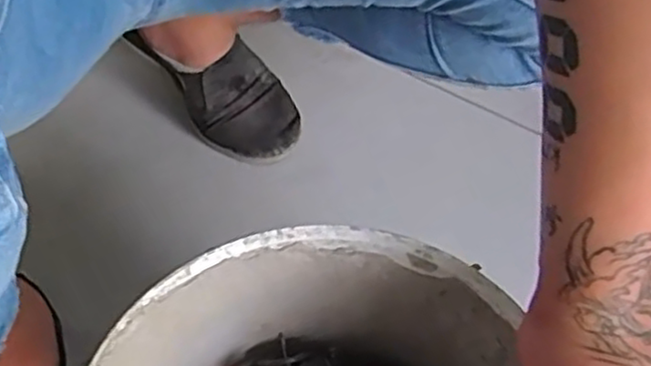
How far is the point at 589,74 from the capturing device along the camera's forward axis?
0.26 meters

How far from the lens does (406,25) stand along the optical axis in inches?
19.04

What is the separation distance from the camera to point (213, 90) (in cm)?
68.7

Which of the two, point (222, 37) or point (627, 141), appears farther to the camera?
point (222, 37)

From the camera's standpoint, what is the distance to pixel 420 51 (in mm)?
486

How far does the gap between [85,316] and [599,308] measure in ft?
1.59

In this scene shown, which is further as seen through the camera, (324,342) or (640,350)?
(324,342)

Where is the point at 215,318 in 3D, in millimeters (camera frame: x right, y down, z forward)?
(-63, 78, 392)

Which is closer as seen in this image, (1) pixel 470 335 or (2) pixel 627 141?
(2) pixel 627 141

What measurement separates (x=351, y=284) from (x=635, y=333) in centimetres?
16.3

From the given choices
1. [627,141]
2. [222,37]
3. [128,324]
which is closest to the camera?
[627,141]

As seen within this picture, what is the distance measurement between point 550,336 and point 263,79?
1.586ft

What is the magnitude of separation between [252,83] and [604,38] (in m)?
0.49

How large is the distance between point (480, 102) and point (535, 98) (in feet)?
0.20

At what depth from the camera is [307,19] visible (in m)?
0.55

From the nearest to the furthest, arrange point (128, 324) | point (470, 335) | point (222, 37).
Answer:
point (128, 324)
point (470, 335)
point (222, 37)

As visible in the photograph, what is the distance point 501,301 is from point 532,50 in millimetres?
172

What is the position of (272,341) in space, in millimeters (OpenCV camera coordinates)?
(-35, 105, 451)

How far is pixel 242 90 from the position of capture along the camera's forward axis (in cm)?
69.8

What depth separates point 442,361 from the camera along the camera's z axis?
41.7 cm

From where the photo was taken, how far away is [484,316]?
14.15 inches

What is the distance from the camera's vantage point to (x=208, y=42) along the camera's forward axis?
64.2 cm

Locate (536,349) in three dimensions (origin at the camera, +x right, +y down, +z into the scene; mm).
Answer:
(92, 73, 300)
